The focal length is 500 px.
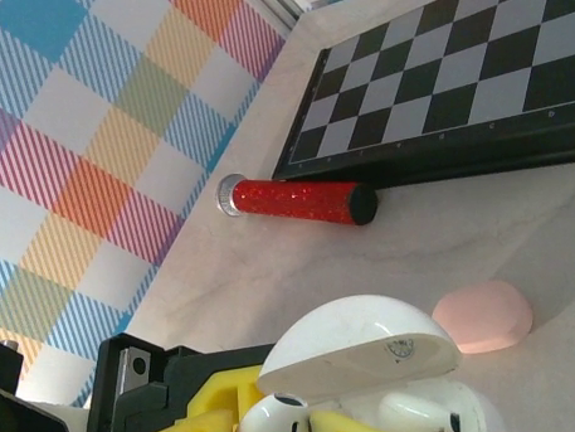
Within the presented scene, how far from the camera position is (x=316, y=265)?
1.580ft

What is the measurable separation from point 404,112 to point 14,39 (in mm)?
508

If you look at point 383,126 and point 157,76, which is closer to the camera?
point 383,126

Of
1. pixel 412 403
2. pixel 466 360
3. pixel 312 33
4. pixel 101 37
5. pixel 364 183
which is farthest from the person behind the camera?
pixel 312 33

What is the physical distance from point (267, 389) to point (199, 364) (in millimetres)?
33

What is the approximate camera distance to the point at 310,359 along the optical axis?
10.6 centimetres

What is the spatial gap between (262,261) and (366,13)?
1.165ft

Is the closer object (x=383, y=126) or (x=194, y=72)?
(x=383, y=126)

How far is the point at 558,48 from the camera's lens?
1.172 feet

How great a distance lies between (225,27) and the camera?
2.619ft

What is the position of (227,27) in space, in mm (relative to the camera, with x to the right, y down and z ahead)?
(-97, -298, 800)

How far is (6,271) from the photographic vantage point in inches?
25.59

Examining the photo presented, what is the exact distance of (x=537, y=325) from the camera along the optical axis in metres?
0.310

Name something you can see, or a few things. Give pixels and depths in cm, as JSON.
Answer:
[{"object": "pale pink pebble-like case", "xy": [483, 315], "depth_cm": 31.1}]

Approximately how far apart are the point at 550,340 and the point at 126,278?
0.607 meters

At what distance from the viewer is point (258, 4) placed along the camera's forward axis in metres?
0.821

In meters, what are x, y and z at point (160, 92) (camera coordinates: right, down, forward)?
(-0.192, -0.184, 0.748)

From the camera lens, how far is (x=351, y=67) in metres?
0.535
